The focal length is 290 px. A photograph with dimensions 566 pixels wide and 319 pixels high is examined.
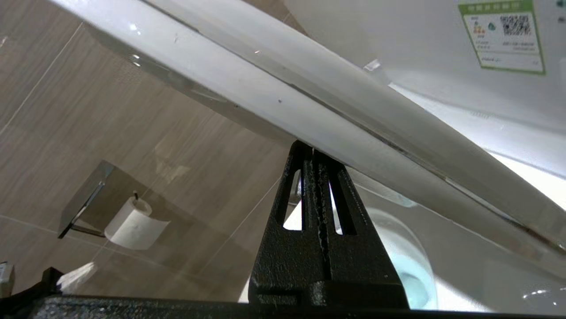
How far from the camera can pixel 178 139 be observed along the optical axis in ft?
2.474

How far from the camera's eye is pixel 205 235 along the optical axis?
90.3 centimetres

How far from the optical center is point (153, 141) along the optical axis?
73.0 cm

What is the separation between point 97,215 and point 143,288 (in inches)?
11.68

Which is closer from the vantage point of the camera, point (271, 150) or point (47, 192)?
point (47, 192)

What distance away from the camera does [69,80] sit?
2.007 ft

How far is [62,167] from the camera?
666mm

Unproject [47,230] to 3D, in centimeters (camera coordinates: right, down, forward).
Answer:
(-59.0, 17.9, 70.6)

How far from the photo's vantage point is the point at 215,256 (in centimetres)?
95.2

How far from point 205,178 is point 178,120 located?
0.608 feet

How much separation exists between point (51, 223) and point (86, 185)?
0.131 meters

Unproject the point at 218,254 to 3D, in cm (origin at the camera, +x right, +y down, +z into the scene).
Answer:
(-21.9, 32.3, 95.5)

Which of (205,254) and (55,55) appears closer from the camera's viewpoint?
(55,55)

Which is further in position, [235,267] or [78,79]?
[235,267]

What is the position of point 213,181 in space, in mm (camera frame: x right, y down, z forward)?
(-209, 68, 844)

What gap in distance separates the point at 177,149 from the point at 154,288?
47.8 cm

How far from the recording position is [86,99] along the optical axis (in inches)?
25.07

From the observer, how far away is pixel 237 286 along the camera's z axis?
104.8 cm

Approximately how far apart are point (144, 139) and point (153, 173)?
0.309 ft

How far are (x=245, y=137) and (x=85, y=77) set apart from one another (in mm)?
404

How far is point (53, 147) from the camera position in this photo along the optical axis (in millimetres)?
645
